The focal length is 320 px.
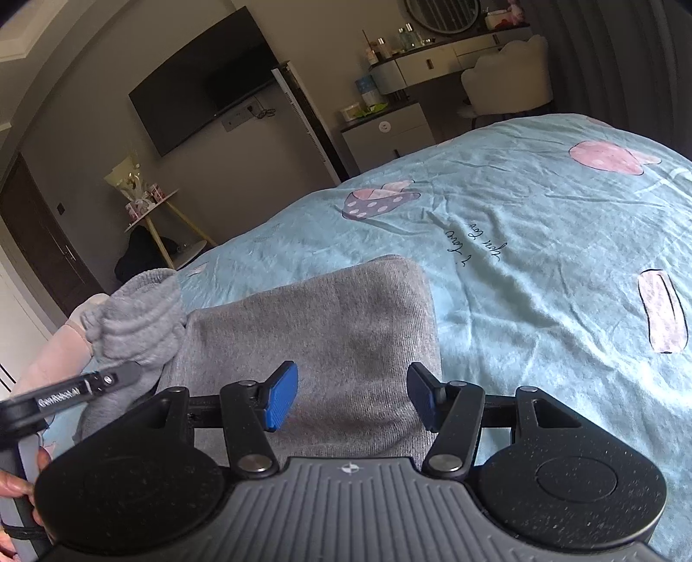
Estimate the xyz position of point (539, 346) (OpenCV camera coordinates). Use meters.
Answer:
(0.122, 0.034, 0.183)

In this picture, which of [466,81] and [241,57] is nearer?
[466,81]

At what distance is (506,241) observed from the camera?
282 mm

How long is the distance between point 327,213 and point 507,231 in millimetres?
328

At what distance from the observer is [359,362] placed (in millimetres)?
212

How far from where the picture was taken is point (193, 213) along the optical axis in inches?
77.22

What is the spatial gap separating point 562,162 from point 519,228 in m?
0.163

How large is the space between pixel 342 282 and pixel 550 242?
0.624 feet

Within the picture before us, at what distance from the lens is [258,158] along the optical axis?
1.782 metres

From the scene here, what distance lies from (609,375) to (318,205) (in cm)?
54.8

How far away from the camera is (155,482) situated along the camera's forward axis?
45 millimetres

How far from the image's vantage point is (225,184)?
1.869m

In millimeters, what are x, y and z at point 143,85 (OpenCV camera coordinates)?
(-1283, -1291, 1383)

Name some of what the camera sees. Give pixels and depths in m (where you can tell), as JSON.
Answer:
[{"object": "cuffs", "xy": [137, 311]}, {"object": "dresser", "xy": [389, 129], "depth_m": 1.304}, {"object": "light blue mushroom-print bedspread", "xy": [540, 259], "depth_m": 0.242}, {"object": "side table", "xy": [154, 234], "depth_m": 1.696}]

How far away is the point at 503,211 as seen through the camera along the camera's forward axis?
0.317 metres

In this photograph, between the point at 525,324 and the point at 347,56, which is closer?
the point at 525,324

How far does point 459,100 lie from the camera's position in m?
1.285

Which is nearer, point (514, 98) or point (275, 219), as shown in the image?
point (275, 219)
